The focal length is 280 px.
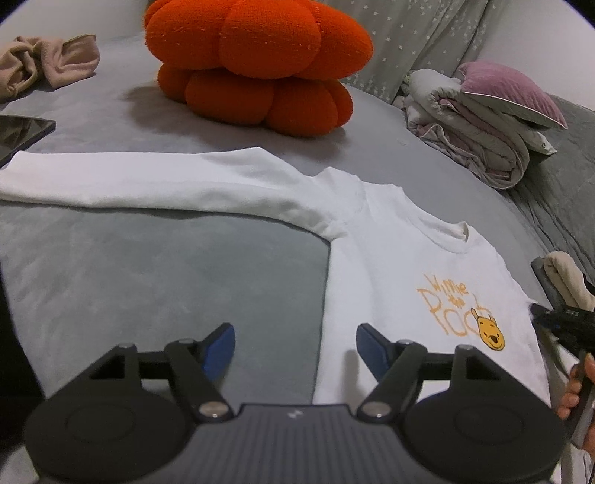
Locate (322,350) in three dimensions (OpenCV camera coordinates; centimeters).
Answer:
(1.7, 5.6, 16.5)

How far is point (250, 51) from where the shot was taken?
235 mm

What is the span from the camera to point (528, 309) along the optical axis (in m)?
0.30

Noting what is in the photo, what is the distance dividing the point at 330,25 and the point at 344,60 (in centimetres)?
5.2

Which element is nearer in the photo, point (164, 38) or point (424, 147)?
point (164, 38)

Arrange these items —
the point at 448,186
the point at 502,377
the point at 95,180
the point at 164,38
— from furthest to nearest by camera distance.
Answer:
the point at 448,186 → the point at 164,38 → the point at 95,180 → the point at 502,377

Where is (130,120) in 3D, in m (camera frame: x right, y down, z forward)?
(-0.210, -0.178, 0.278)

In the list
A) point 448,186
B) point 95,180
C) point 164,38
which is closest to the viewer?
point 95,180

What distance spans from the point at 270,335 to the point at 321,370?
3.7 cm

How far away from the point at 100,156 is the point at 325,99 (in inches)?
12.48

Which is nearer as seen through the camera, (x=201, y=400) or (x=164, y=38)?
(x=201, y=400)

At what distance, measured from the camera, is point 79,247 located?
0.485ft

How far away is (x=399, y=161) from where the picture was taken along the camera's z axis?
49.5 cm

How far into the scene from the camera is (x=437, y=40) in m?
1.46

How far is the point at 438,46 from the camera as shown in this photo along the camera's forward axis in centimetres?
148.9

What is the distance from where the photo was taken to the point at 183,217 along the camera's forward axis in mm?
201

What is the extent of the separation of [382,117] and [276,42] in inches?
26.42

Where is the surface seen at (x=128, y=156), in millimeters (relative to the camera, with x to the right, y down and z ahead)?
(-159, -99, 218)

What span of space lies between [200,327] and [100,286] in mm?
69

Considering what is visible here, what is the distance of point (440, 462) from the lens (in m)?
0.04

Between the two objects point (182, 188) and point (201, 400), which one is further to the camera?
point (182, 188)

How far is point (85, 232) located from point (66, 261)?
0.03m

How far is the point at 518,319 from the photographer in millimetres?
274
